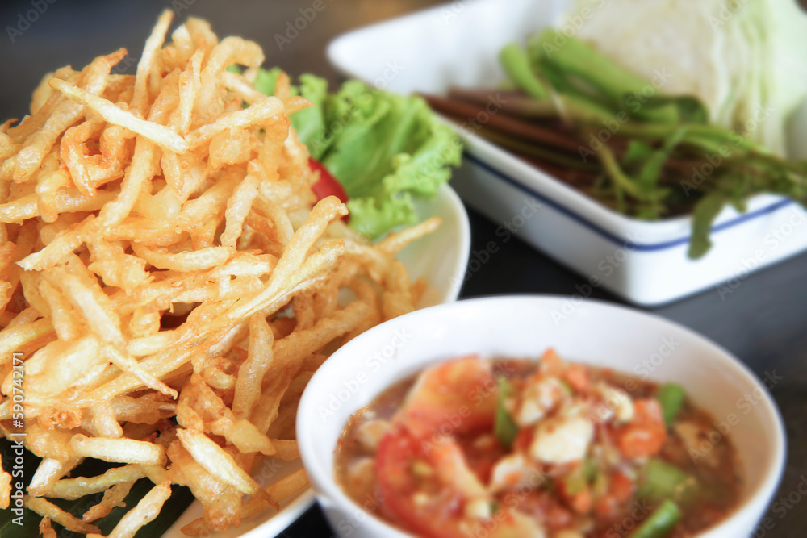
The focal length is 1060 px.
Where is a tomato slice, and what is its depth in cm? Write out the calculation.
Position in the image: (452, 399)
Edges: (400, 421), (495, 380)
Span in the image = √((495 − 400)² + (421 − 380)²) = 103 px
Physical span ≈ 2.8 cm
Depth = focal length × physical span / span in the image = 1060 × 2.8 / 103 = 28.8 cm
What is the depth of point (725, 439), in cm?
27.6
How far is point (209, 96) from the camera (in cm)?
31.9
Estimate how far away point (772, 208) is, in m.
0.385
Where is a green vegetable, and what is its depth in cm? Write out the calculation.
Position in the image: (375, 148)
Edges: (262, 71), (433, 193)
Span in the image = √((433 − 262)² + (193 − 71)²) = 210 px
Physical span ≈ 8.2 cm
Depth = focal length × physical span / span in the image = 1060 × 8.2 / 210 = 41.4 cm
